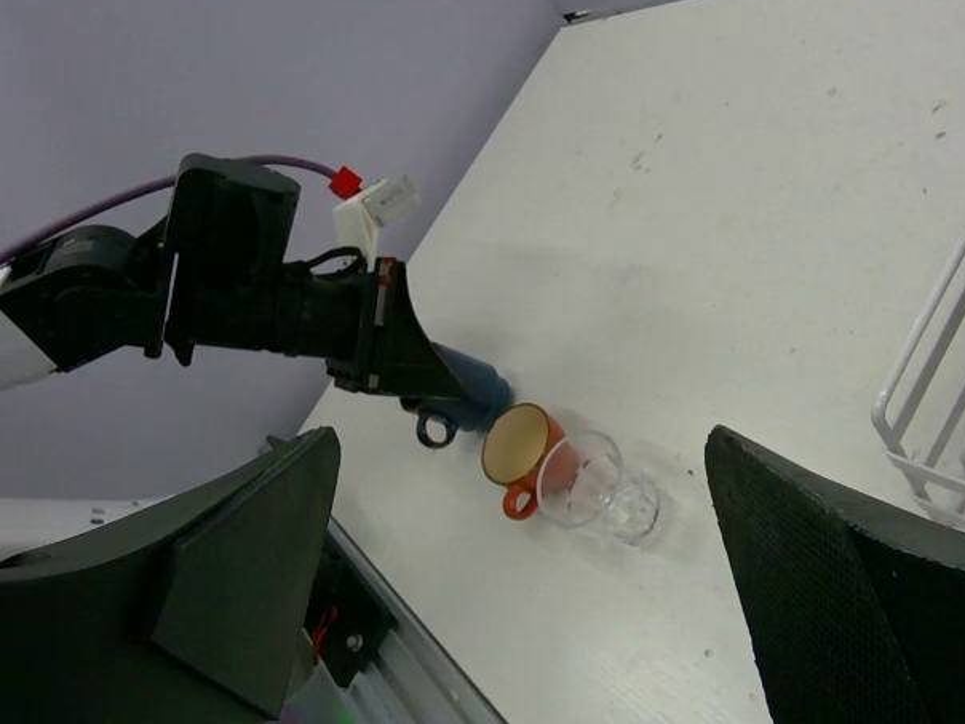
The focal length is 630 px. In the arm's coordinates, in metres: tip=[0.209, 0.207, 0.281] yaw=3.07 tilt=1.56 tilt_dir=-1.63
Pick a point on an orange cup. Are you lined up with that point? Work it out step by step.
Orange cup: pixel (523, 435)
Where the gripper would land if lowered straight down: (854, 649)
Offset right in the picture ≈ -0.167 m
Offset up in the picture ≈ 0.161 m
Picture right, in the arm's axes = (cos(yaw), sin(yaw)) = (cos(3.07), sin(3.07)) = (-0.997, 0.072)
Picture up, in the arm's axes = (-sin(yaw), cos(yaw)) = (-0.072, -0.997)
Move = offset right · picture right + offset up · picture up = -0.167 · (-0.997, 0.072) + 0.161 · (-0.072, -0.997) = (0.155, -0.173) m
Goal = tip + move = (0.209, 0.207) + (0.155, -0.173) = (0.364, 0.034) m
Length of the move = √(0.155² + (-0.173)²) = 0.232 m
Lined up (within 0.02 m)? 0.232 ≥ 0.02, so no
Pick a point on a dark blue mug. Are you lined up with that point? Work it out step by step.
Dark blue mug: pixel (488, 395)
Where the gripper would land if lowered straight down: (854, 649)
Offset right in the picture ≈ -0.222 m
Offset up in the picture ≈ 0.232 m
Picture right, in the arm's axes = (cos(yaw), sin(yaw)) = (cos(3.07), sin(3.07)) = (-0.997, 0.072)
Picture up, in the arm's axes = (-sin(yaw), cos(yaw)) = (-0.072, -0.997)
Move = offset right · picture right + offset up · picture up = -0.222 · (-0.997, 0.072) + 0.232 · (-0.072, -0.997) = (0.205, -0.247) m
Goal = tip + move = (0.209, 0.207) + (0.205, -0.247) = (0.414, -0.040) m
Length of the move = √(0.205² + (-0.247)²) = 0.321 m
Lined up (within 0.02 m)? 0.321 ≥ 0.02, so no
